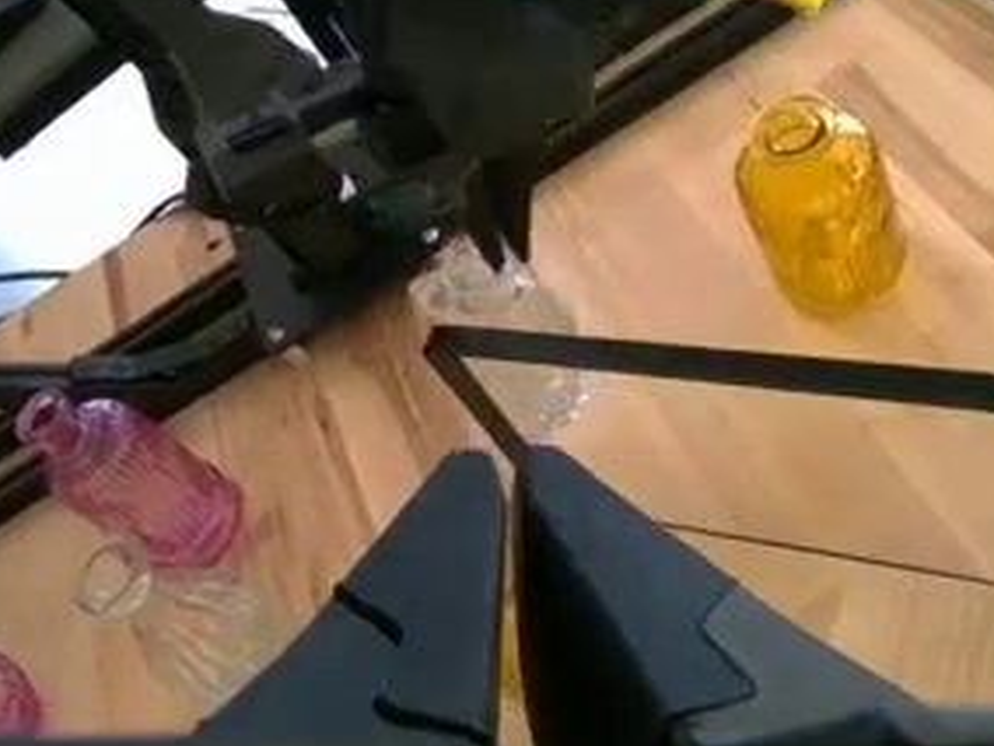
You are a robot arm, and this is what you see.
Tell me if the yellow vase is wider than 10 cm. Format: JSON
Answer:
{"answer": false}
